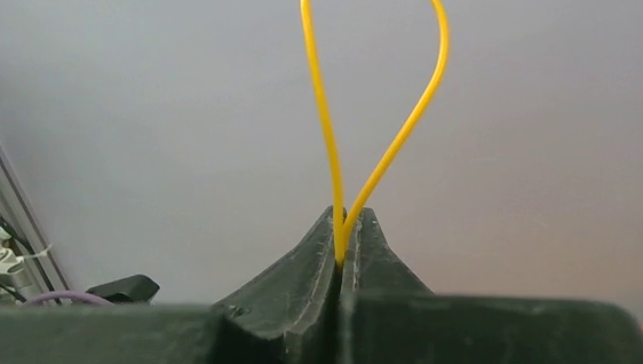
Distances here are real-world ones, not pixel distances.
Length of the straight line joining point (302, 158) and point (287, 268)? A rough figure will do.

approx. 66 cm

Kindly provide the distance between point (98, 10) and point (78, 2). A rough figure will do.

approx. 3 cm

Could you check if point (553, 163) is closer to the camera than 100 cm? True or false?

true

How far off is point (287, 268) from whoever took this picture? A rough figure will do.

approx. 10 cm

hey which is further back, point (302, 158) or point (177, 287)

point (177, 287)

